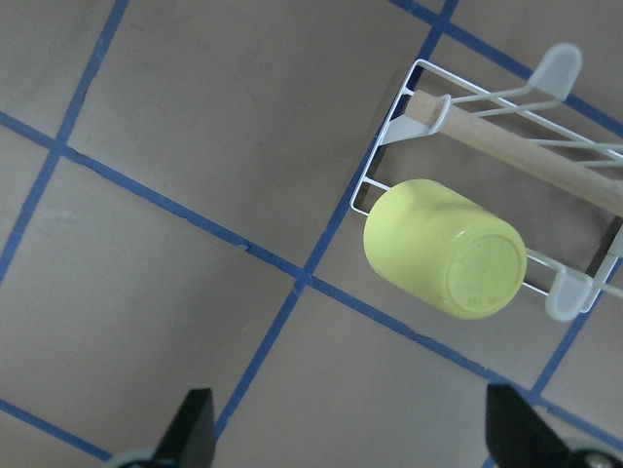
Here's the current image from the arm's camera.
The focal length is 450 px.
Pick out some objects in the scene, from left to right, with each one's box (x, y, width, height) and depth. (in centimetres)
white wire rack: [350, 44, 273, 277]; 25.7 cm
yellow-green cup: [363, 179, 164, 140]; 25.4 cm
wooden dowel: [405, 91, 218, 125]; 21.6 cm

